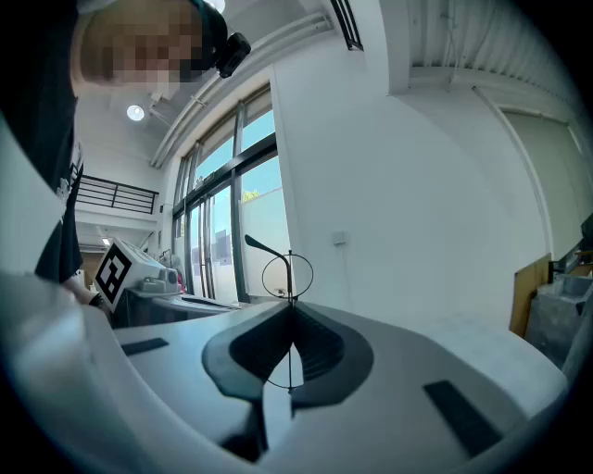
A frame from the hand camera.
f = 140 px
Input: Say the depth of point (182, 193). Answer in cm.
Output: That's 306.0 centimeters.
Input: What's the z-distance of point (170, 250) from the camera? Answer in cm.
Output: I'd estimate 291.3 centimeters.
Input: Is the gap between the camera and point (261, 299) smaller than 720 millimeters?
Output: no
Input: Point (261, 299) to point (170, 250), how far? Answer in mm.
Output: Just about 3136 millimeters.
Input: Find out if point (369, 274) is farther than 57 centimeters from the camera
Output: yes
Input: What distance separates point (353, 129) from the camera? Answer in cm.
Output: Maybe 94.1 centimeters.
